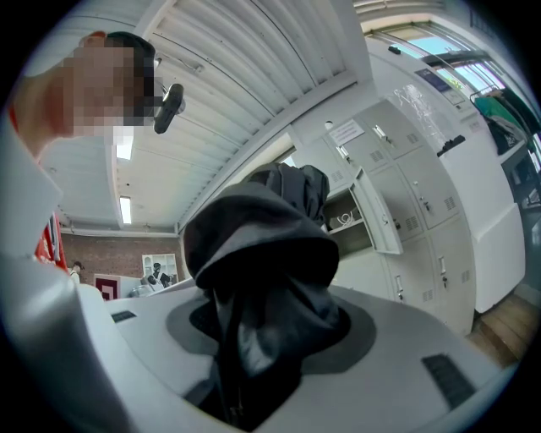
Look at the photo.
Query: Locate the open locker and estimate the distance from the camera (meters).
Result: (347, 216), 0.80 m
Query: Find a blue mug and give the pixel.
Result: not in frame
